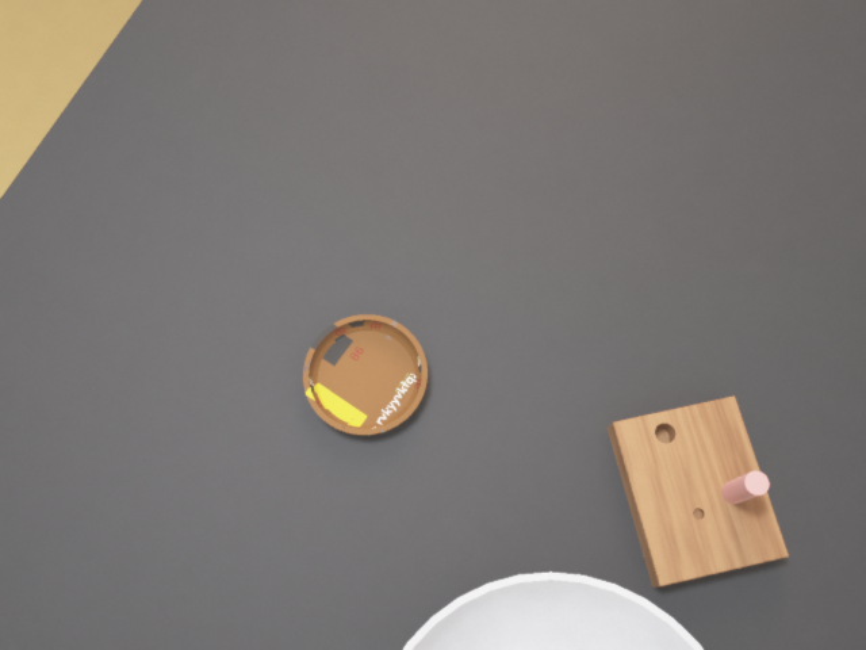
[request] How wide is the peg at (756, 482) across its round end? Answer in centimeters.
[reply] 1.1
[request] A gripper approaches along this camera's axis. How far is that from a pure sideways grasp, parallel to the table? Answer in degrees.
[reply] 71
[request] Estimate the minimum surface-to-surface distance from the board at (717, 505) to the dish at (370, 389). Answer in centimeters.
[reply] 9.5
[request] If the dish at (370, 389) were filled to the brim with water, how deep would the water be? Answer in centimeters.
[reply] 0.8
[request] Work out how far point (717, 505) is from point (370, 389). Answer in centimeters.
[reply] 18.1
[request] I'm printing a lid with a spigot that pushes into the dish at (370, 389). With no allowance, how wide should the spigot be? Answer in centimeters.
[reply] 5.8
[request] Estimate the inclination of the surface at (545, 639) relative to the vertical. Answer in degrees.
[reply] 51
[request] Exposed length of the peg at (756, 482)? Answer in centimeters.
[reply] 3.2
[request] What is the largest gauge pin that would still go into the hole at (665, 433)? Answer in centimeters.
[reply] 1.0
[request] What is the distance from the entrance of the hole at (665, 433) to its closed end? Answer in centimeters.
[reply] 1.2
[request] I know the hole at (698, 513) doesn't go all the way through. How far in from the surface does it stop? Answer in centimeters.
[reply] 0.4
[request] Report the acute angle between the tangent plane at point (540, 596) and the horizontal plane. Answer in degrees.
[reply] 62
